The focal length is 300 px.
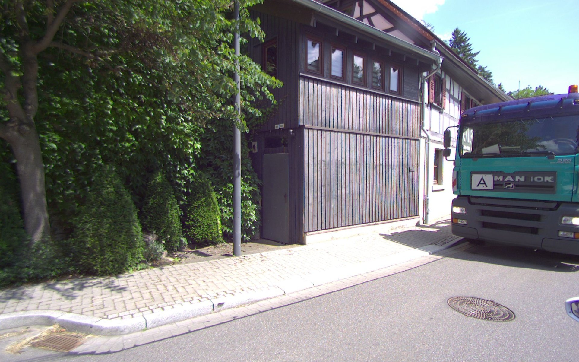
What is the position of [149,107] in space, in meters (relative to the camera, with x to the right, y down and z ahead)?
(-3.12, -1.58, 6.49)

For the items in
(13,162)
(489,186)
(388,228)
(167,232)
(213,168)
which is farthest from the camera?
(388,228)

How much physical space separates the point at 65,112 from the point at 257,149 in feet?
12.8

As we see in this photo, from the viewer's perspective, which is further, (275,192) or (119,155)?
(275,192)

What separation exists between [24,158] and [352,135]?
616 centimetres

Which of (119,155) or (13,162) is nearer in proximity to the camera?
(13,162)

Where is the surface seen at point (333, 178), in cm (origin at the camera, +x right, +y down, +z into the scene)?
(100, -11, 703)

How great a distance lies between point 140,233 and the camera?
5605mm

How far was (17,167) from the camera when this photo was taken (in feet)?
13.6

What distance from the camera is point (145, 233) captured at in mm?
5510

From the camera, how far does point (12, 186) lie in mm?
4522

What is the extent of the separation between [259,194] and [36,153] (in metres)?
4.33

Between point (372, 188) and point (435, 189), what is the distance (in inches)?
147

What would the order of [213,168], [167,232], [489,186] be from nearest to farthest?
1. [167,232]
2. [489,186]
3. [213,168]

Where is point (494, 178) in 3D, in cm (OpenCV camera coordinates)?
(421, -9, 616)

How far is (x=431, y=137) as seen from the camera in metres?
10.3

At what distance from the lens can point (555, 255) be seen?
231 inches

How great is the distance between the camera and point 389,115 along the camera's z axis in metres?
8.22

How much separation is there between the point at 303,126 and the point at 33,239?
16.2ft

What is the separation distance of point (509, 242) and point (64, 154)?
9.75 meters

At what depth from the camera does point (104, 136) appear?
5.86 meters

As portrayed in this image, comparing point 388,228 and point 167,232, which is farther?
point 388,228

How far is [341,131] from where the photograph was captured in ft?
23.1
